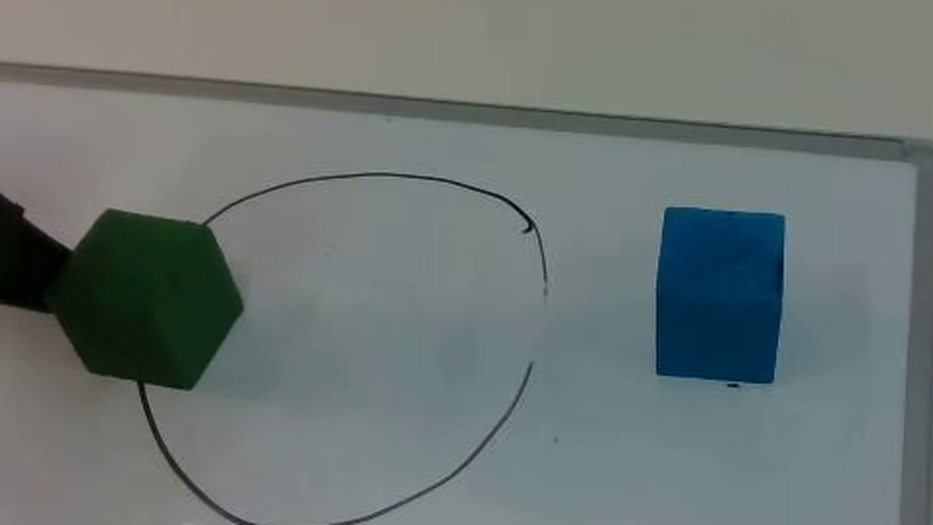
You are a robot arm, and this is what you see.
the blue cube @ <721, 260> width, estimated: 5 cm
